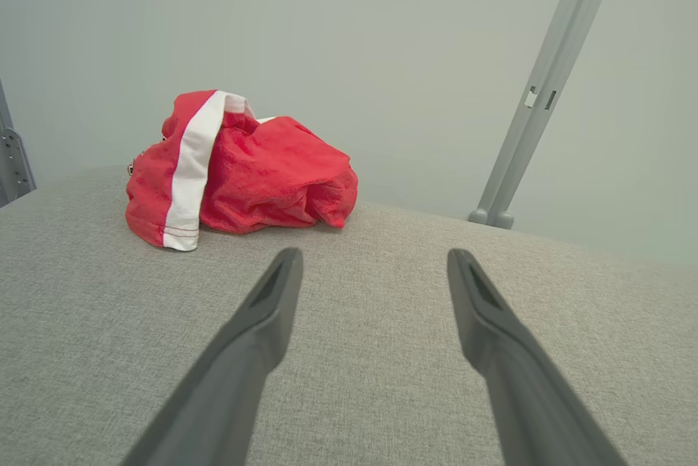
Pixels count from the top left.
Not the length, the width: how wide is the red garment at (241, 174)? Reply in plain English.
About 12 cm across.
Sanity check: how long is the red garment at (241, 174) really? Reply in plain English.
It comes to about 17 cm.
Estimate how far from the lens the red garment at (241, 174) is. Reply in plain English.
It's roughly 30 cm from the lens.
